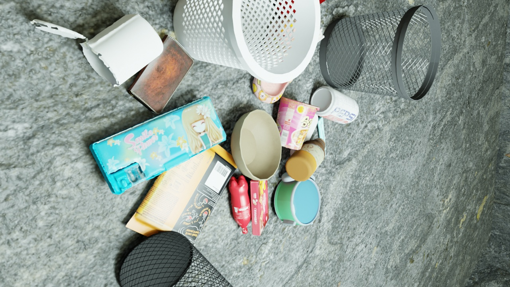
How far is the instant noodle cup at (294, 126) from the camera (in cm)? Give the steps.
Opposite edges: (300, 102), (286, 148)
Real span across the view ≈ 11.3 cm
Apparent span = √((300 − 286)² + (148 − 102)²) = 48 px
Focal length ≈ 370 px
Distance = focal length × real span / apparent span = 370 × 11.3 / 48 = 87.1 cm
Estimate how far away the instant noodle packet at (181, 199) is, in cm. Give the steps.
Opposite edges: (218, 145), (161, 230)
Real span across the view ≈ 20.2 cm
Apparent span = √((218 − 161)² + (230 − 145)²) = 102 px
Distance = focal length × real span / apparent span = 370 × 20.2 / 102 = 73.3 cm
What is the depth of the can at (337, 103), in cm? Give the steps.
Opposite edges: (312, 95), (357, 117)
Real span across the view ≈ 13.4 cm
Apparent span = √((357 − 312)² + (117 − 95)²) = 50 px
Distance = focal length × real span / apparent span = 370 × 13.4 / 50 = 99.2 cm
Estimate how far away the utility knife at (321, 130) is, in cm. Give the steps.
Opposite edges: (321, 116), (323, 141)
Real span across the view ≈ 7.0 cm
Apparent span = √((323 − 321)² + (141 − 116)²) = 25 px
Distance = focal length × real span / apparent span = 370 × 7.0 / 25 = 103.6 cm
